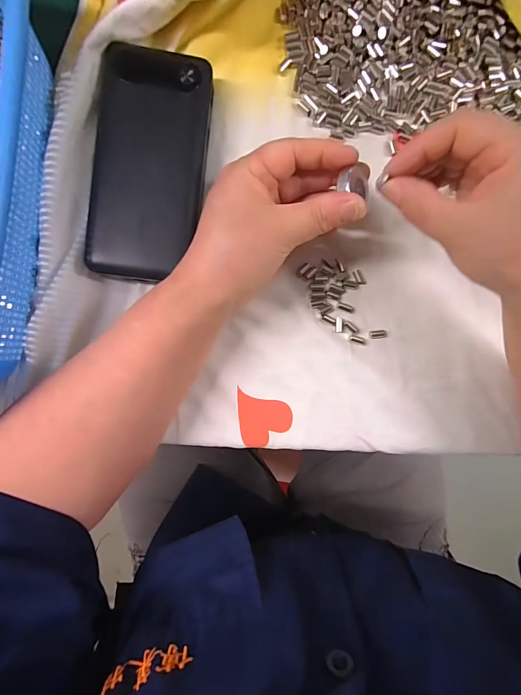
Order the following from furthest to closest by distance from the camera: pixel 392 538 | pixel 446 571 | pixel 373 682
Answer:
pixel 392 538, pixel 446 571, pixel 373 682

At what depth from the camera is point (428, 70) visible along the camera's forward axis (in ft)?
0.859

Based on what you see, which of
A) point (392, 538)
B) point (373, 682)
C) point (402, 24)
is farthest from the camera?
point (392, 538)

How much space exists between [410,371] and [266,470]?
0.307 meters

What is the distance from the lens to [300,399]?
0.259 m

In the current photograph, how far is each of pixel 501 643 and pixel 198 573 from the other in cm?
16.6

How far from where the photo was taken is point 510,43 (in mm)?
263

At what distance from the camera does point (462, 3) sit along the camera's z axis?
255 millimetres

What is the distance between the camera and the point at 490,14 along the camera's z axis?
0.256 m

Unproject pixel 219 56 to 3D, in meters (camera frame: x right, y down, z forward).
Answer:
(-0.031, -0.216, 0.254)

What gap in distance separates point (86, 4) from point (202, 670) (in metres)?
0.414

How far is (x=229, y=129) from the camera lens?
258mm

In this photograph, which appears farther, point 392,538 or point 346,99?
point 392,538

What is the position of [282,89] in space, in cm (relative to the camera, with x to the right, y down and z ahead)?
(1.7, -19.6, 25.9)

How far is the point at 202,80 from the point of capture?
234 mm

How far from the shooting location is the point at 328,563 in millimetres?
245

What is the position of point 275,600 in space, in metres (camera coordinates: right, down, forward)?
(0.009, 0.147, 0.194)

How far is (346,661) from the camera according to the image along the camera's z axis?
7.13 inches

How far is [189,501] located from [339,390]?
25.2 centimetres

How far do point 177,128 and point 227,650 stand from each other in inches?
12.30

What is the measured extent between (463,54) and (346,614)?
16.17 inches

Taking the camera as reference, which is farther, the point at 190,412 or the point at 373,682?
the point at 190,412

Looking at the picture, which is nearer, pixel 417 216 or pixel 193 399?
pixel 417 216
